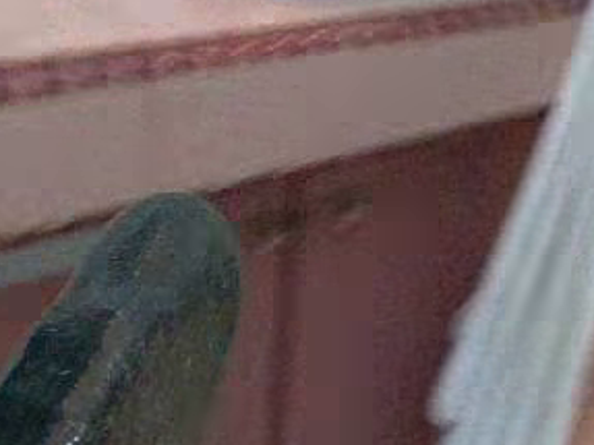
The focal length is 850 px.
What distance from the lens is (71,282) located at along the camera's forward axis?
0.085 meters

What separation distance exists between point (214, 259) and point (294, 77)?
34.3 centimetres

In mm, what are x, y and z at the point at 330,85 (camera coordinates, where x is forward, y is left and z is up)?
(440, -18, 72)

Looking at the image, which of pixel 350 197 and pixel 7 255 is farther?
pixel 350 197

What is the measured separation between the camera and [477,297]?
2.156 ft

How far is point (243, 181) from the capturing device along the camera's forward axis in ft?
1.473

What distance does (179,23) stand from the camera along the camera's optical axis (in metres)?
0.413

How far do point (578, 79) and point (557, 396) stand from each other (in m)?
0.280

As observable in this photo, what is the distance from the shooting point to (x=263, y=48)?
416 millimetres

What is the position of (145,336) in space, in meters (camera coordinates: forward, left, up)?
(0.075, 0.013, -0.010)

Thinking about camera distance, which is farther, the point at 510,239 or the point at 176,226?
the point at 510,239

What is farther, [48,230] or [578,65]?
[578,65]

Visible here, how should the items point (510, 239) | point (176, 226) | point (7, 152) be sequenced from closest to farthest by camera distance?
point (176, 226) < point (7, 152) < point (510, 239)

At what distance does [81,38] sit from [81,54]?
0.057 feet

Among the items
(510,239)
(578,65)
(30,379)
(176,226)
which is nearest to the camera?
(30,379)

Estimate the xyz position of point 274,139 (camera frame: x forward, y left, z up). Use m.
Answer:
(0.443, 0.011, 0.043)

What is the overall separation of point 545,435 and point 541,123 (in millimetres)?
282

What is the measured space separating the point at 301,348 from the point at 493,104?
24.6 cm

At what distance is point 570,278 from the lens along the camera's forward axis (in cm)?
59.4

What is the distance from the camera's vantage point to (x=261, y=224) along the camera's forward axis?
539mm

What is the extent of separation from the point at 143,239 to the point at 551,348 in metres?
0.591

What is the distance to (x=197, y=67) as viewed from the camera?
402 millimetres

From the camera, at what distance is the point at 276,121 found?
1.430ft
